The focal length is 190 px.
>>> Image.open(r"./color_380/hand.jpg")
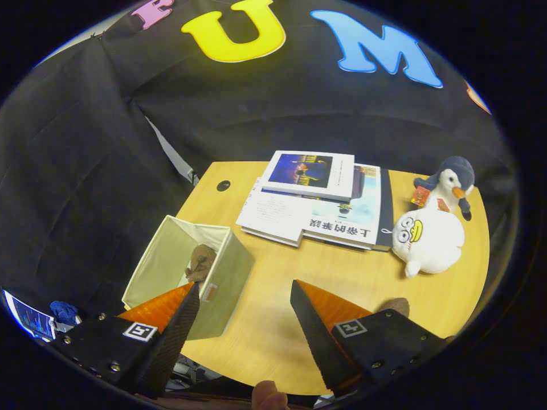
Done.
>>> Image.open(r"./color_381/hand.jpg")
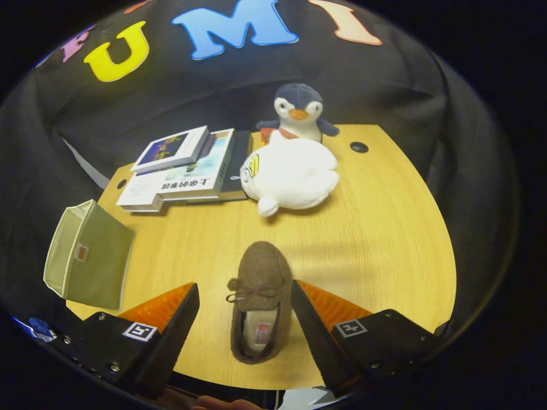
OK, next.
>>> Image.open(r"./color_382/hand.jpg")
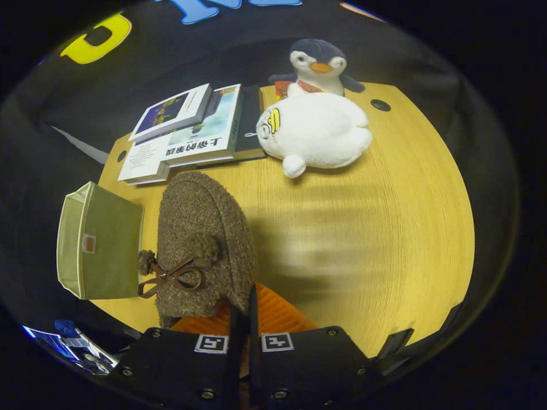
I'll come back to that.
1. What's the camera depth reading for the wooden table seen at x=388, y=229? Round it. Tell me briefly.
Estimated at 11 inches.
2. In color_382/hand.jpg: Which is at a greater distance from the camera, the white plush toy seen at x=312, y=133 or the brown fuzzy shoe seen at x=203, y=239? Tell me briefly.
The white plush toy is more distant.
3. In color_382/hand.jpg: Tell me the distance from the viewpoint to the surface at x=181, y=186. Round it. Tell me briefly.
Approximately 6 inches.
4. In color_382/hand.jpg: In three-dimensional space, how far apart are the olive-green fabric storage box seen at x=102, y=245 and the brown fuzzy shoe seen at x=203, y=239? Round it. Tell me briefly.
Somewhere around 13 inches.
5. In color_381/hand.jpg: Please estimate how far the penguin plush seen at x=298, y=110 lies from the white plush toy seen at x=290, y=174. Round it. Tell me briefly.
It comes to 6 inches.
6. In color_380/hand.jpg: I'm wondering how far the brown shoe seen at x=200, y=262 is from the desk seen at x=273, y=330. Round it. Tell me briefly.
About 11 inches apart.
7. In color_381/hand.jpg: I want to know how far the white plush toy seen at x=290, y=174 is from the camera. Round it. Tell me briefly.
It's about 12 inches away.
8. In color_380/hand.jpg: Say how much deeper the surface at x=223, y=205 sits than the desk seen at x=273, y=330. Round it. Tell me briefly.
Estimated 12 inches.
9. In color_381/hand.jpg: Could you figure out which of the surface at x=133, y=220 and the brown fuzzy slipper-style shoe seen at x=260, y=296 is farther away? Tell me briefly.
The surface at x=133, y=220 lies farther out.
